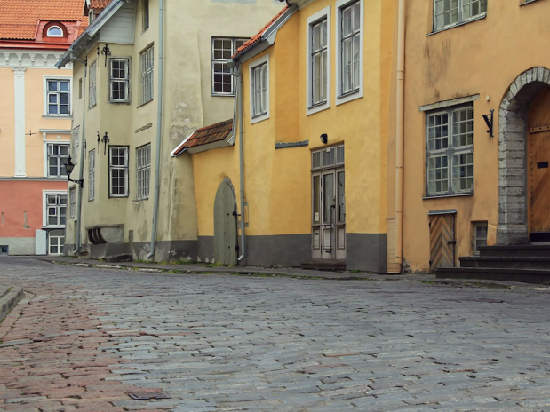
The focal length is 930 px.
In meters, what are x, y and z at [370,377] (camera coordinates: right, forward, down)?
(0.65, 6.31, 1.16)

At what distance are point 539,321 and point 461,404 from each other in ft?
13.8

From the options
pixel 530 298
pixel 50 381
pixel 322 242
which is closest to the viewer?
pixel 50 381

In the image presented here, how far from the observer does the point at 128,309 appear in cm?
1151

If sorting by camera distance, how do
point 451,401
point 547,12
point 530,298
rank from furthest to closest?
point 547,12
point 530,298
point 451,401

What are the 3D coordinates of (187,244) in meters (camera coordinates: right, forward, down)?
(-2.64, 28.37, 1.17)

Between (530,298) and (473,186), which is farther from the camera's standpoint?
(473,186)

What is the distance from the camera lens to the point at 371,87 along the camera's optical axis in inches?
753

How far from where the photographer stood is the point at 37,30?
4901 cm

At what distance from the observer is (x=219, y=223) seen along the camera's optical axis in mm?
26357

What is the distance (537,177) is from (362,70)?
4915 millimetres

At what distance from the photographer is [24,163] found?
160 ft

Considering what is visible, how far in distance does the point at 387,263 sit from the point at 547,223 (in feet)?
12.6

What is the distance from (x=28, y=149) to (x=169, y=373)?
144 ft

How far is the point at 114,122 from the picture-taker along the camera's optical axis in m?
32.6

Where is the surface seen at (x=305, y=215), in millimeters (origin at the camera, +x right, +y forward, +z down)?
(737, 22782, 227)

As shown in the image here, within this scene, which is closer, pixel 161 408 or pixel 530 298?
pixel 161 408

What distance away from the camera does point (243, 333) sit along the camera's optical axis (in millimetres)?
8820

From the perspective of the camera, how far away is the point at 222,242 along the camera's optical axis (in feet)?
86.0

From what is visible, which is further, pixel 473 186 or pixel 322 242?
pixel 322 242

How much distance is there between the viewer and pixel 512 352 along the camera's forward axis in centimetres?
729

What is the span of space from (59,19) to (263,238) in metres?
30.9

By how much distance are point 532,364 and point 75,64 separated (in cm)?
3400
